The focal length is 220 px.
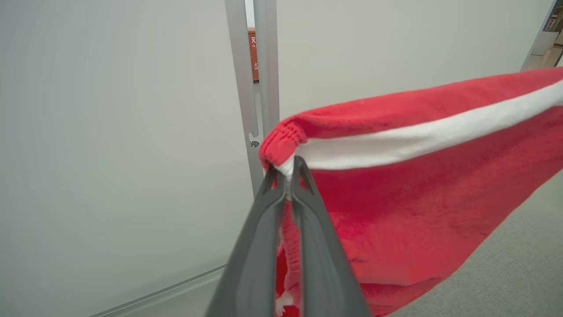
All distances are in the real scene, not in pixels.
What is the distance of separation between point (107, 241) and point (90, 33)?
0.418 metres

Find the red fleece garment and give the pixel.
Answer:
(417, 211)

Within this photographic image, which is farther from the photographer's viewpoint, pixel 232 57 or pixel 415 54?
pixel 415 54

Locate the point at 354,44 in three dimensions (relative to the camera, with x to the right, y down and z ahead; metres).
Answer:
(0.147, -0.215, 0.427)

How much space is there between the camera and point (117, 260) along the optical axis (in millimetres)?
492

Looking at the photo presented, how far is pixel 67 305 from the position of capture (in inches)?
19.72

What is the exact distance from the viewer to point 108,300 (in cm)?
54.2

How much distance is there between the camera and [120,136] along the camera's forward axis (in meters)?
0.365

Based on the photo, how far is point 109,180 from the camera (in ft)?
1.298

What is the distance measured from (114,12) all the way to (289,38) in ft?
0.864

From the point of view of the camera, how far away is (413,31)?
457mm

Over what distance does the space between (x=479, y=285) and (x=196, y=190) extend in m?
0.546

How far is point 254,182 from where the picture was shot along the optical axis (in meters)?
0.522

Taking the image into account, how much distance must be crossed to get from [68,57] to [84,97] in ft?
0.191

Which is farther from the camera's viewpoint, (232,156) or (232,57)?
(232,156)

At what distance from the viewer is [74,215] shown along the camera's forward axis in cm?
40.3

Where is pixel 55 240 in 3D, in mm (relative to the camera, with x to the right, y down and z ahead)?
(-463, 183, 412)

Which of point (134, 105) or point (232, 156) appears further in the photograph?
point (232, 156)
